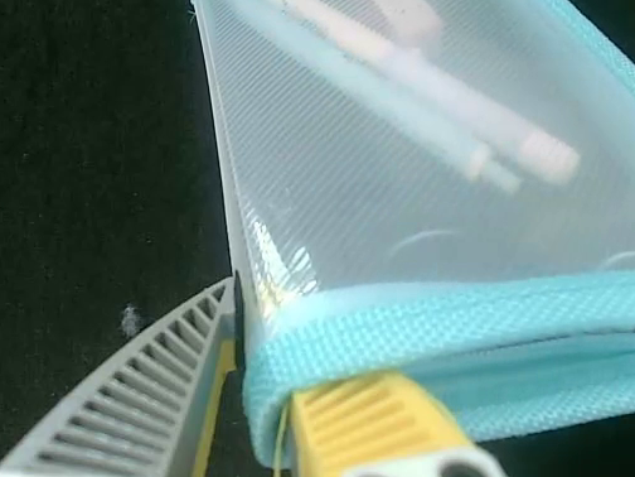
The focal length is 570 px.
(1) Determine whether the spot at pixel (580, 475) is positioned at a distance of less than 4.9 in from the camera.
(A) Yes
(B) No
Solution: B
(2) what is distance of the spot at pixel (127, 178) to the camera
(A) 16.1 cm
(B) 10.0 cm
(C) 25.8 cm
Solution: C
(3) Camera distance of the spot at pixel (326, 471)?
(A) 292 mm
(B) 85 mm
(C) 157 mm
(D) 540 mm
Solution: B
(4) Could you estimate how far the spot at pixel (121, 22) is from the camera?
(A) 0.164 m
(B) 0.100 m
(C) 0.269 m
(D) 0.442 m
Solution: C
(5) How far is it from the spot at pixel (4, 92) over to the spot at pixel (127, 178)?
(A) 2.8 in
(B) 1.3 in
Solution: A
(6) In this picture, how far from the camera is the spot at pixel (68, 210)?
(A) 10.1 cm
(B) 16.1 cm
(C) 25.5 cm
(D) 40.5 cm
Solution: C
